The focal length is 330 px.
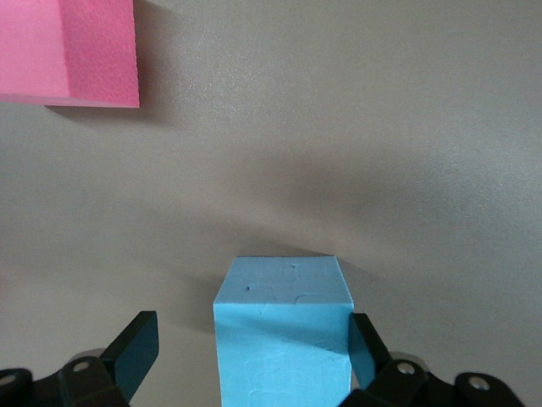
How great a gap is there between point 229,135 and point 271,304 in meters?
0.097

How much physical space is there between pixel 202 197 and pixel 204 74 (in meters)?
0.070

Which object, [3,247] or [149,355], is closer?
[149,355]

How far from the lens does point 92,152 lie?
195 millimetres

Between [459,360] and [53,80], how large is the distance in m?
0.265

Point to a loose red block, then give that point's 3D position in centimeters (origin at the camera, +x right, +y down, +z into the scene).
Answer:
(69, 52), at (-8.0, -6.1, 12.7)

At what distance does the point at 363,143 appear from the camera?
18.2cm

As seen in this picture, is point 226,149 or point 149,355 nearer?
point 149,355

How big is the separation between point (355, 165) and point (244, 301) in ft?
0.317

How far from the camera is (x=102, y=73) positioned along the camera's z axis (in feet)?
0.489

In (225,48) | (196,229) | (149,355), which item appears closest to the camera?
(149,355)

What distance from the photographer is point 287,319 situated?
143 millimetres

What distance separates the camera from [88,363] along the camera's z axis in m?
0.105

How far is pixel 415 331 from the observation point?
0.674 ft

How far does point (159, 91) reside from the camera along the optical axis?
0.603 ft

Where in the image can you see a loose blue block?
[284, 334]

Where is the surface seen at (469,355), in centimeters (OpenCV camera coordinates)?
(12.4, 9.4, 20.7)

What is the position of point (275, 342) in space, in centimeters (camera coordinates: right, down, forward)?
(0.1, 6.1, 14.6)

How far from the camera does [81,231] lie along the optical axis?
0.206 m
